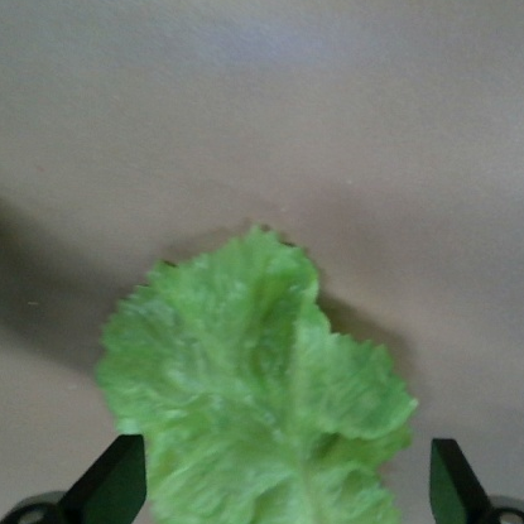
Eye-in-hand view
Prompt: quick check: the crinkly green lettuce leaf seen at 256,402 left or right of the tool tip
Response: left

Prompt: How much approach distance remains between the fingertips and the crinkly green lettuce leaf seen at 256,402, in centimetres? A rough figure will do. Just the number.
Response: 2

